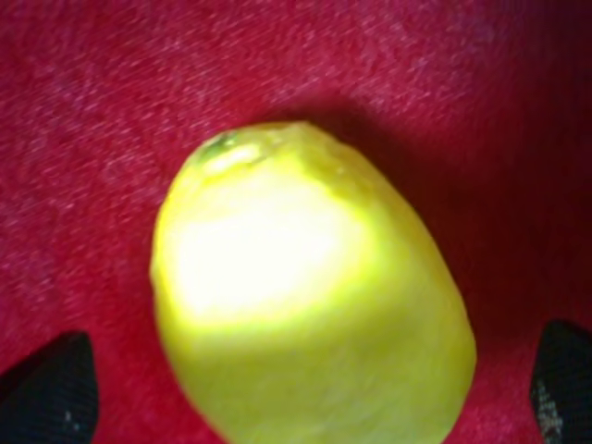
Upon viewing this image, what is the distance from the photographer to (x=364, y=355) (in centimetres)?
10.4

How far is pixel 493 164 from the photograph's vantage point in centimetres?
15.1

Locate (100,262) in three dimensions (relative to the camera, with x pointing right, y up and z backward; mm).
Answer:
(-52, -12, -152)

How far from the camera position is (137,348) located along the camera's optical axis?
0.16 metres

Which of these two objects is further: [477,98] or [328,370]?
[477,98]

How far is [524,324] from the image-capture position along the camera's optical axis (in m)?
0.16

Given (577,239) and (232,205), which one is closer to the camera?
(232,205)

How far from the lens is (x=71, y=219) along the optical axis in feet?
0.49

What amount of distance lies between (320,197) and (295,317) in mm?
22

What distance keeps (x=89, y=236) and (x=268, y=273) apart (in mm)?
69

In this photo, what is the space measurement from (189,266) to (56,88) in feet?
0.22

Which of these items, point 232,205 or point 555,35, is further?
point 555,35

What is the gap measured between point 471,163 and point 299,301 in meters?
0.07

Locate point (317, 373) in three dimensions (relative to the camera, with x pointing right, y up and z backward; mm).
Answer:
(4, -29, -104)

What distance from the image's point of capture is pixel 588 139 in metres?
0.15

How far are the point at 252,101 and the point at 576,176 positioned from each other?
0.292 ft

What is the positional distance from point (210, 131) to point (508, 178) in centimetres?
8.0

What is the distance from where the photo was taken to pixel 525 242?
0.16 metres

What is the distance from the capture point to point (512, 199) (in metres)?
0.15

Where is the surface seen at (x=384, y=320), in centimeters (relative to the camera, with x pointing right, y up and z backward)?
(1.6, -1.9, -10.3)

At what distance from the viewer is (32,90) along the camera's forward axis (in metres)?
0.14
